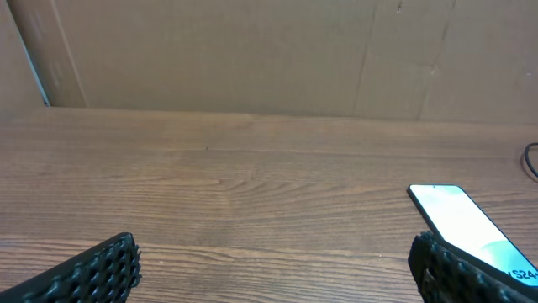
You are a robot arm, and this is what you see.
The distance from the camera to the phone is 327mm.
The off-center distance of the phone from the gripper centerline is 226mm to the right.
